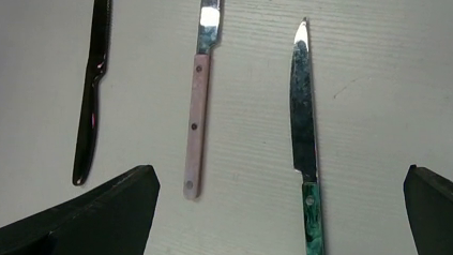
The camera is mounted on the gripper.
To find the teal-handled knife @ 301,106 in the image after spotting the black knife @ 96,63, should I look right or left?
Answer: Right.
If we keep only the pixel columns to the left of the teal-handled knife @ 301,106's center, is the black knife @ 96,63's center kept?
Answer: Yes.
